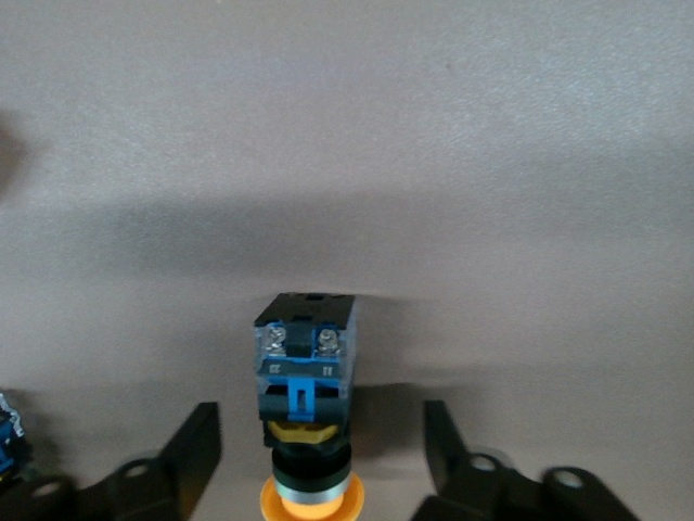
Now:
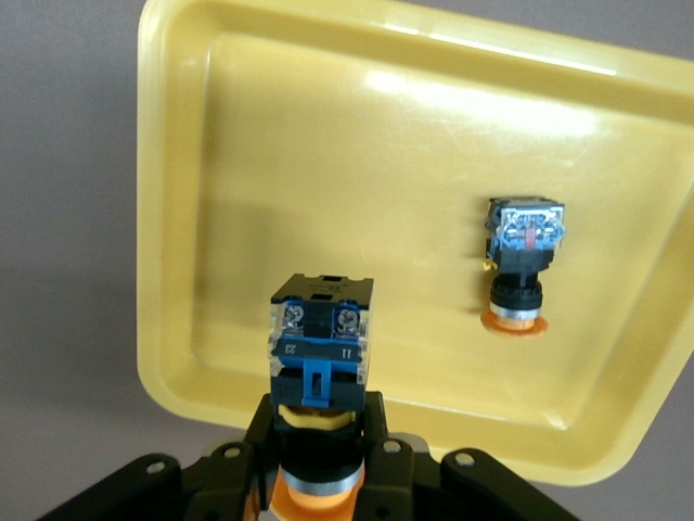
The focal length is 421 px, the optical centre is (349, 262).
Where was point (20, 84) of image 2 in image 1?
[574, 49]
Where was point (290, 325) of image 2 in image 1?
moved
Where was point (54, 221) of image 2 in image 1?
[621, 286]
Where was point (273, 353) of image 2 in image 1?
moved
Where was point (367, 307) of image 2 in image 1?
moved
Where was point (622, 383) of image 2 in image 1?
out of view
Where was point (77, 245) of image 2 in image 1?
[665, 318]
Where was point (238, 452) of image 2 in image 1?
on the gripper
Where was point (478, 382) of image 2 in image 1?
out of view
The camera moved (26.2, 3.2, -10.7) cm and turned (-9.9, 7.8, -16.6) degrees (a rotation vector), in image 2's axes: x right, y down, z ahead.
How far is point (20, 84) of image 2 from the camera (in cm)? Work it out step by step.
In image 1: (574, 49)
Lens distortion: small
Corrected for the turn = (574, 49) rotated by (9.9, -7.8, 16.6) degrees = (583, 39)
Disparity in x = 583 − 20 = 563 px
Pixels from centre = 583 − 349 = 234 px
Depth = (focal length × move right − pixels from centre × move ahead) ÷ disparity = (421 × 26.2 − 234 × (-10.7)) ÷ 563 = (11030.2 − (-2503.8)) ÷ 563 = 13534 ÷ 563 = 24.0 cm
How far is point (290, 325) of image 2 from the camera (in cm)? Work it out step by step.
In image 1: it moved, so can't triangulate
Depth ≈ 12.0 cm
